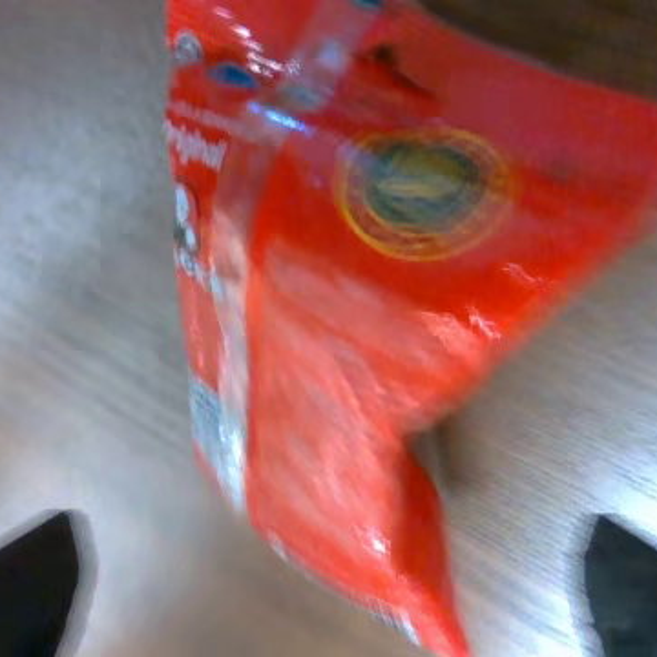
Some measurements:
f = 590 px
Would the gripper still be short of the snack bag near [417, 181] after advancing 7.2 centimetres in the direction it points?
No.
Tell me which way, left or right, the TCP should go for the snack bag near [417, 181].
Right.
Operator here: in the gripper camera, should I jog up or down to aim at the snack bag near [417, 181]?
Up.
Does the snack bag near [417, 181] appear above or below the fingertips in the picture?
Above.
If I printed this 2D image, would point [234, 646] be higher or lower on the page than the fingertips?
Lower.
